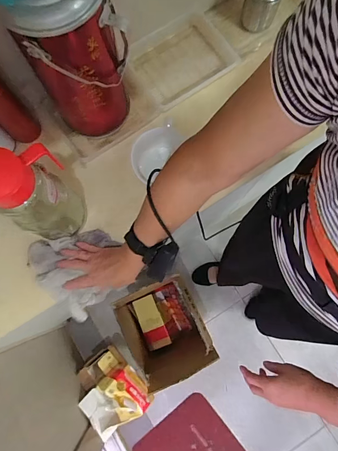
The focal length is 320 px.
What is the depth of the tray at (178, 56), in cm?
72.5
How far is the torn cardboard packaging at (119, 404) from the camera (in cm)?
110.9
